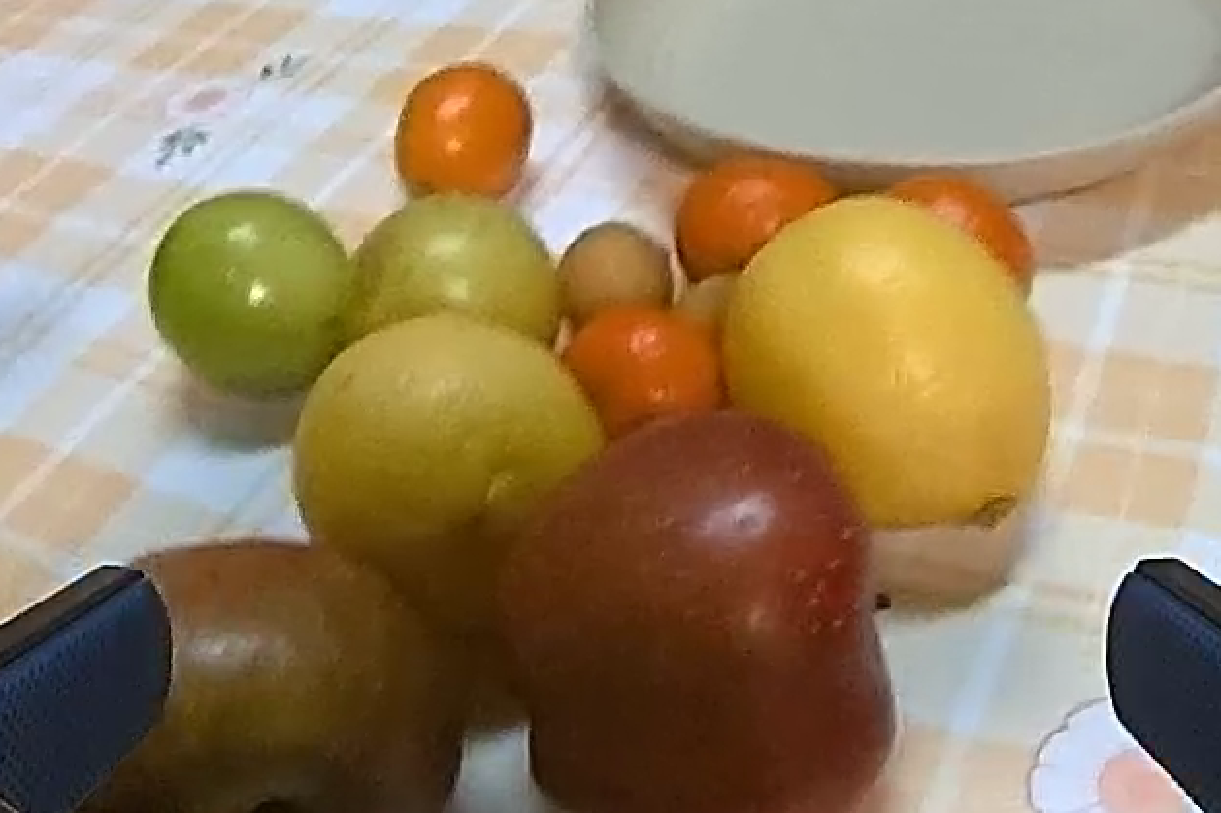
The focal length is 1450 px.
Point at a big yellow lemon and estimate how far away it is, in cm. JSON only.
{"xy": [888, 363], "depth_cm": 24.3}
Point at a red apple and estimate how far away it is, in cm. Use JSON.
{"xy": [705, 625], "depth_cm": 18.7}
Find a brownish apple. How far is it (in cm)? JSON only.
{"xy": [278, 720], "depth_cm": 18.8}
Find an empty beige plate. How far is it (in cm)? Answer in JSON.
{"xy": [930, 16], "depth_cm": 42.1}
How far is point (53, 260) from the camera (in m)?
0.385
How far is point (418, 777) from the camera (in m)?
0.200
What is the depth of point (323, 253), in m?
0.310
